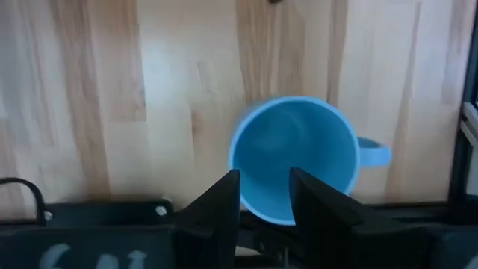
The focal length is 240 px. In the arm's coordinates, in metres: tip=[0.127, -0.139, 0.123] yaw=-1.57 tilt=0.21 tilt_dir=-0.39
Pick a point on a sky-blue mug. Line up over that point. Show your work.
Sky-blue mug: at (296, 153)
Going straight down, the gripper lands at: (241, 135)
Offset right in the picture: about 0.056 m
Offset up in the picture: about -0.019 m
Picture right, in the arm's axes = (cos(yaw), sin(yaw)) = (cos(-1.57), sin(-1.57)) = (0.001, -1.000)
Picture up, in the arm's axes = (-sin(yaw), cos(yaw)) = (1.000, 0.001)
Move = offset right * picture right + offset up * picture up = 0.056 * (0.001, -1.000) + (-0.019) * (1.000, 0.001) = (-0.019, -0.056) m
New position = tip + move = (0.127, -0.139) + (-0.019, -0.056) = (0.108, -0.195) m
Length of the move = sqrt((-0.019)^2 + (-0.056)^2) = 0.059 m
Lined up before the move (within 0.02 m)? 0.059 >= 0.02, so no
